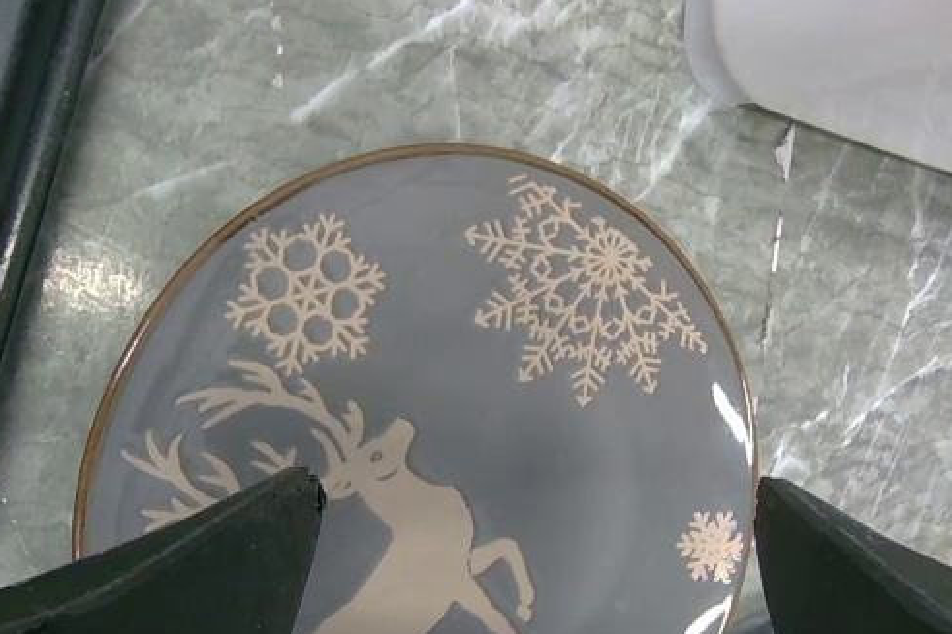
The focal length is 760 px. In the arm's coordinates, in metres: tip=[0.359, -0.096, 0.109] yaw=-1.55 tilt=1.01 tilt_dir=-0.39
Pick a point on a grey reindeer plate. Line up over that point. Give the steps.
Grey reindeer plate: pixel (454, 328)
Where the gripper would land: (387, 460)
Offset right in the picture ~ 0.020 m
Offset up in the picture ~ 0.040 m
Picture right, in the arm's axes = (cos(yaw), sin(yaw)) = (cos(-1.55), sin(-1.55)) = (0.021, -1.000)
Picture up, in the arm's axes = (-sin(yaw), cos(yaw)) = (1.000, 0.021)
Move = offset right * picture right + offset up * picture up = 0.020 * (0.021, -1.000) + 0.040 * (1.000, 0.021) = (0.040, -0.019) m
Goal = tip + move = (0.359, -0.096) + (0.040, -0.019) = (0.399, -0.115) m
Distance to move = sqrt(0.040**2 + (-0.019)**2) = 0.044 m
Lined up to begin with (within 0.02 m)? 0.044 >= 0.02, so no
